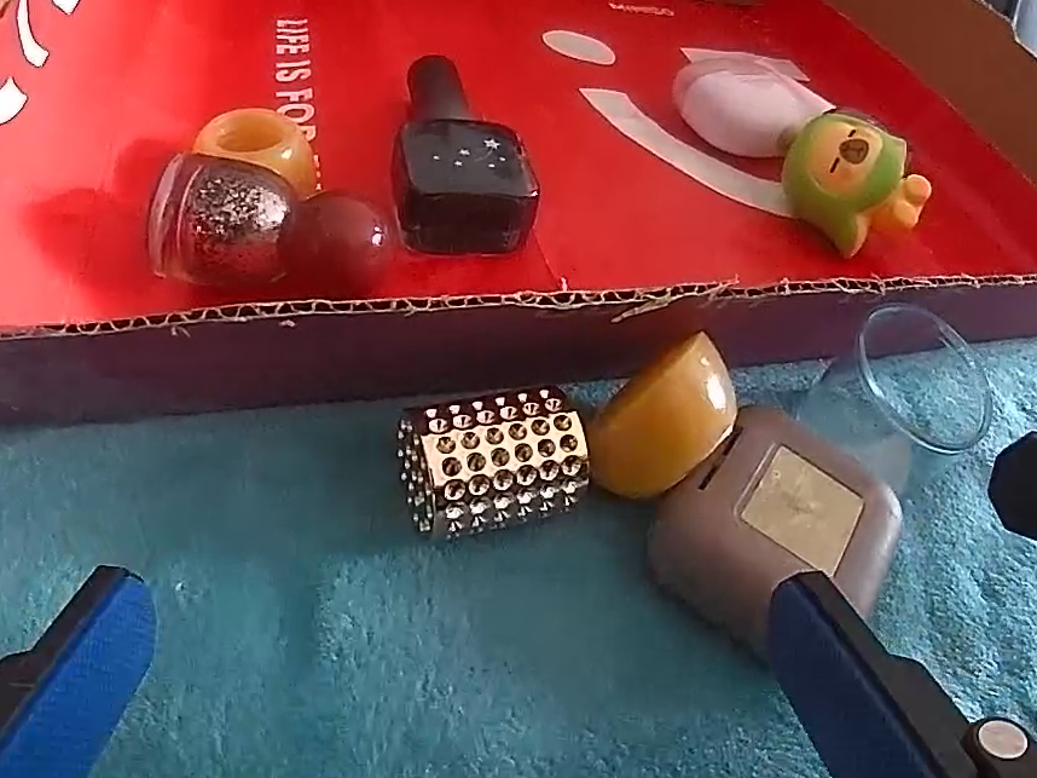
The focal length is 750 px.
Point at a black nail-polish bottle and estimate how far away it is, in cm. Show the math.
Position in the image: (462, 173)
Opposite edges: (393, 156), (527, 156)
Span in pixels = 527 - 393 = 134 px
Actual span ~ 3.5 cm
Depth = focal length * actual span / span in pixels = 750 * 3.5 / 134 = 19.6 cm
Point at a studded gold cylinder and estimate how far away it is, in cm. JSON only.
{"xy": [493, 461], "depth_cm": 12.9}
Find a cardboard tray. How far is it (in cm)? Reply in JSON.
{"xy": [341, 350], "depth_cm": 13.2}
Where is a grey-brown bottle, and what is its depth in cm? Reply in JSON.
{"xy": [776, 525], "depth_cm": 12.9}
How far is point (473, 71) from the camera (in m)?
0.26
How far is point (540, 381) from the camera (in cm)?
15.6
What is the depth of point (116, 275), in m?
0.16
